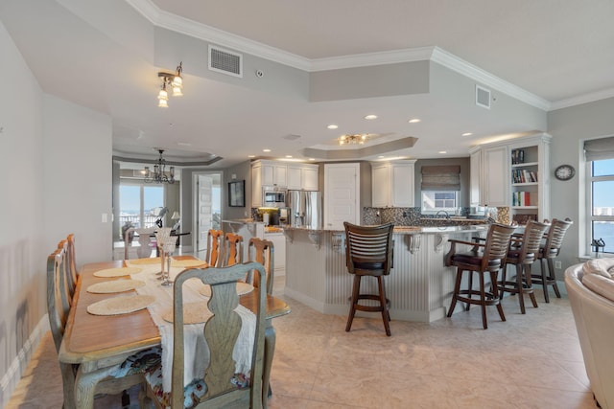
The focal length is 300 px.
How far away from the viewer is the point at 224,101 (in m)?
3.07

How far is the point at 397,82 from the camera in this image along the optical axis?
2.88 meters

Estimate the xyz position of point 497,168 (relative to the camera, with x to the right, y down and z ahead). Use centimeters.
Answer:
(314, -60, 501)

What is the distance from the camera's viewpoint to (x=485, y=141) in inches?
201

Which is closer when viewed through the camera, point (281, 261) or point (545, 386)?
point (545, 386)

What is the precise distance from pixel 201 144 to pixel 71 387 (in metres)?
4.27

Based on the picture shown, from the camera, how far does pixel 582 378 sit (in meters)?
2.22

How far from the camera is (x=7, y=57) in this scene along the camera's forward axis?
1.98 m

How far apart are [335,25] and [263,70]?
77 cm

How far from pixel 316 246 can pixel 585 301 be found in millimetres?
2372

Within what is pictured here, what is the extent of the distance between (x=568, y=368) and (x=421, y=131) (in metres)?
3.11

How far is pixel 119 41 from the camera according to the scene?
6.67 feet

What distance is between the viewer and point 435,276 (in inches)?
133

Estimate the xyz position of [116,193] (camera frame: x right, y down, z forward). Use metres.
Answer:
(-4.48, -0.27, 7.14)

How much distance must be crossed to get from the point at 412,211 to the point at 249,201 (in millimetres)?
3625

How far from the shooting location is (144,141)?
5.12 metres

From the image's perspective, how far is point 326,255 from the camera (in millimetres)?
3484

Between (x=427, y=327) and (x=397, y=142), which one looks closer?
(x=427, y=327)

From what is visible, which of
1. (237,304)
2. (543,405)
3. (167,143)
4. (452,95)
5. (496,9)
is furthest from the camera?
(167,143)

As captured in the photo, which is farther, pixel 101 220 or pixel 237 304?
pixel 101 220

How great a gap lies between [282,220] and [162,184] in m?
6.22

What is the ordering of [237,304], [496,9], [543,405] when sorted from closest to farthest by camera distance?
1. [237,304]
2. [543,405]
3. [496,9]

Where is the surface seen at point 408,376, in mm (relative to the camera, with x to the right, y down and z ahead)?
(745, 1271, 2234)
